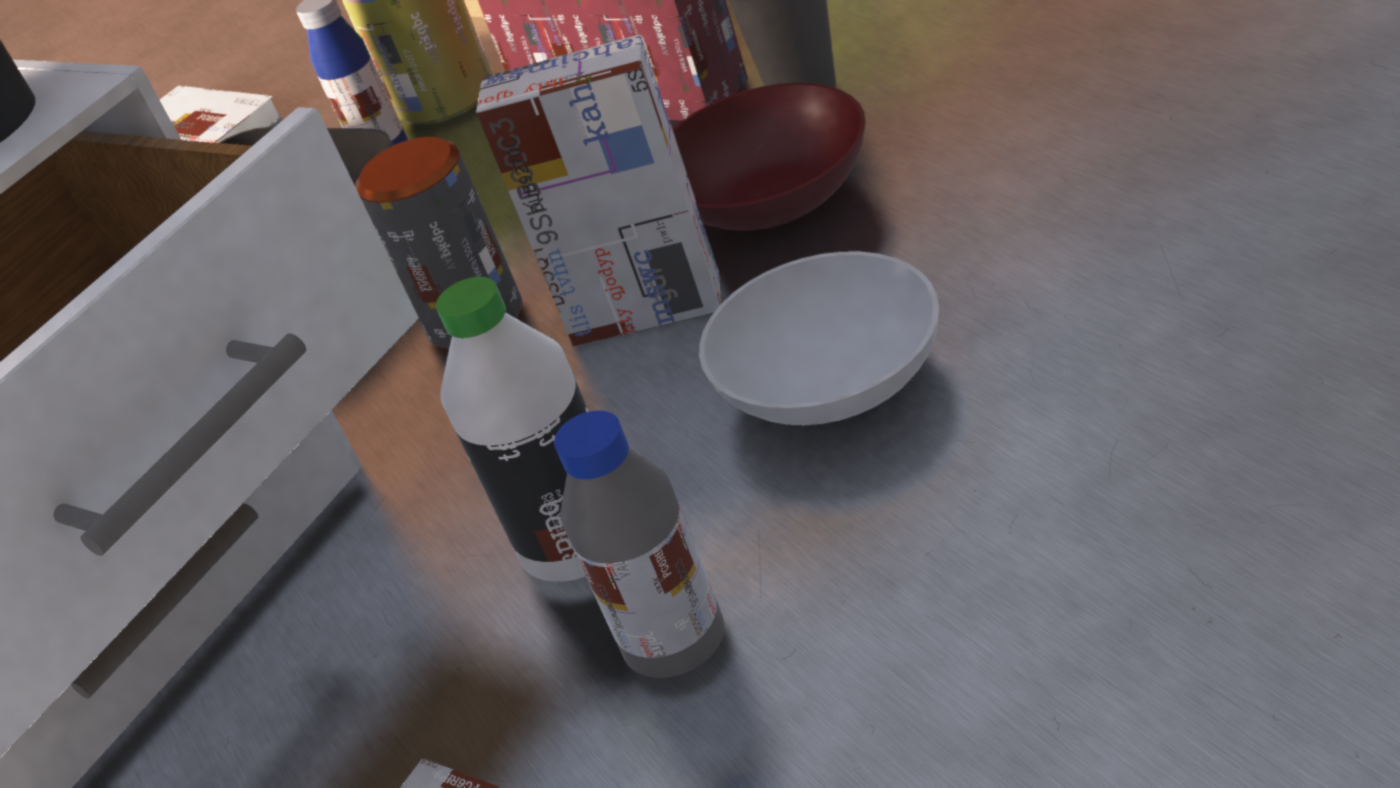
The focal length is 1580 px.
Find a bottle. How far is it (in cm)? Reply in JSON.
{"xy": [511, 420], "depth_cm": 74.7}
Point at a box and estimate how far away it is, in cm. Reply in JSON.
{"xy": [601, 190], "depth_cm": 90.2}
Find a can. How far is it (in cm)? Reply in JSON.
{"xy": [433, 226], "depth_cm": 94.1}
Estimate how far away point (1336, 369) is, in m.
0.781
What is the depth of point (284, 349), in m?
0.665
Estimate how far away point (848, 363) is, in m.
0.881
